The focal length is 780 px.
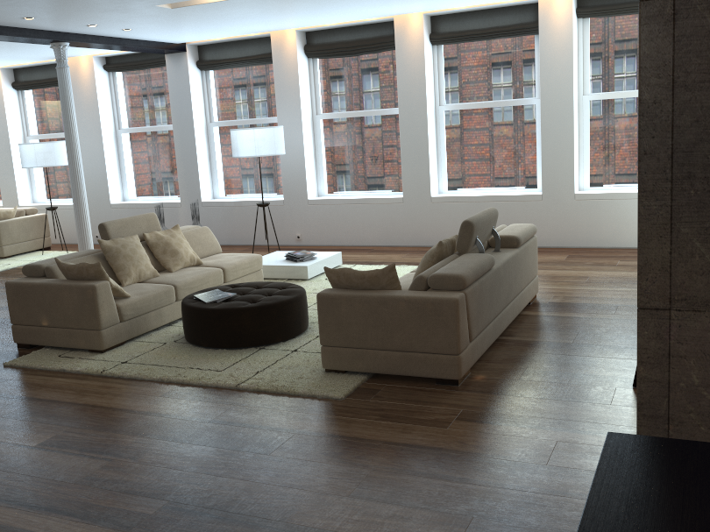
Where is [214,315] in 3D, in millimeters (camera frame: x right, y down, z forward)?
(-1101, 391, 6056)

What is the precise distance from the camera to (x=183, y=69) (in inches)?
453

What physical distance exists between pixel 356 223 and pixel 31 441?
6795 mm

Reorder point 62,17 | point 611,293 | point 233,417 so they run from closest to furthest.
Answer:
point 233,417 → point 611,293 → point 62,17

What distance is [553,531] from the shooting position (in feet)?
10.6

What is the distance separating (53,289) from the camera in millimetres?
6278

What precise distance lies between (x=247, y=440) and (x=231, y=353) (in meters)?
1.71

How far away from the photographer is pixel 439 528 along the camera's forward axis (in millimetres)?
3291

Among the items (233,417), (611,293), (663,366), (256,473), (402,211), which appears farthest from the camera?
(402,211)

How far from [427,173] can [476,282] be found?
514 cm

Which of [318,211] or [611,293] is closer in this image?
[611,293]

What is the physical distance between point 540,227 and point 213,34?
198 inches

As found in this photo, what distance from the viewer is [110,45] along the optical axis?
32.8 feet

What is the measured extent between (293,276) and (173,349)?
265 centimetres

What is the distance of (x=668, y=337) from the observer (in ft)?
8.72

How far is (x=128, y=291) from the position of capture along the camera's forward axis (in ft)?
22.2

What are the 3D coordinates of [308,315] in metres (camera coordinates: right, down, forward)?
(-0.40, 0.42, 6.55)

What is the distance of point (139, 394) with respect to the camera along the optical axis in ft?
17.1

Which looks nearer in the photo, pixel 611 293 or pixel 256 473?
pixel 256 473

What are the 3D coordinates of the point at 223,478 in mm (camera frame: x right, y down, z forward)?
(-658, 1068, 3880)

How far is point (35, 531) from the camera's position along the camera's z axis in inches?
136

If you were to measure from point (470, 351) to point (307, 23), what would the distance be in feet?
20.4

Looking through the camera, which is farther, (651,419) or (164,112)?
(164,112)
